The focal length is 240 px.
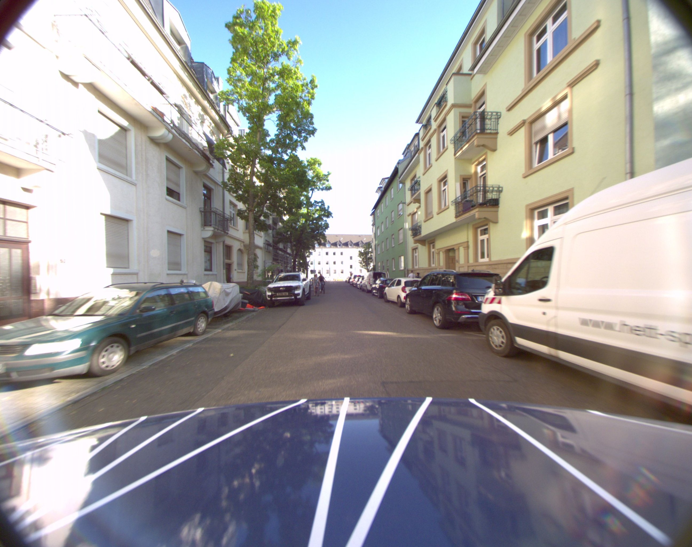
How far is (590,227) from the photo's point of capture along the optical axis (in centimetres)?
305

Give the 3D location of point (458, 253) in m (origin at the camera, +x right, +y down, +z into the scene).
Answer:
(6.57, -1.31, 14.35)

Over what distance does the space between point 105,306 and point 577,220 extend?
898 cm

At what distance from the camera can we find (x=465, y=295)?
6.30 meters

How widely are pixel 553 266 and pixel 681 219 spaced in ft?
4.76

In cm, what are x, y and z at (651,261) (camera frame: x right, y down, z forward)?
(301, -14, 241)

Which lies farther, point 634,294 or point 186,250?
point 186,250

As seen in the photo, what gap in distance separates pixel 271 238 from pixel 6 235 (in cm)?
2343

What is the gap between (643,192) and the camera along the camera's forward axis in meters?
2.56

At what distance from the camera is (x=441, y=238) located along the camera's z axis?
16575 mm

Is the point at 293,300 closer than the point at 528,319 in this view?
No

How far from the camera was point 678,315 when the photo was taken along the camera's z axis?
217 centimetres

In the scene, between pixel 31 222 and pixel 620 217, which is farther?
pixel 31 222

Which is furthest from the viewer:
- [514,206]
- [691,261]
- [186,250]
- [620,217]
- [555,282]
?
[186,250]

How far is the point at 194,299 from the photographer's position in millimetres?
6723

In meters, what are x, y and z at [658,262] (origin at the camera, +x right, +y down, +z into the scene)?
(3.00, -0.13, 2.34)

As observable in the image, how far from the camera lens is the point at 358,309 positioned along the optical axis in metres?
11.9

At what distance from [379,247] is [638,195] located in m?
38.0

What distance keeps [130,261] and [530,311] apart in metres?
12.2

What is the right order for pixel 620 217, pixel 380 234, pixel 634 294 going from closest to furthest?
pixel 634 294 < pixel 620 217 < pixel 380 234

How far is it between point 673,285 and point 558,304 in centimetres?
117

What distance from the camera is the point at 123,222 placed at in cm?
881

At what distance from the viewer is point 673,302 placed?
2.22 meters
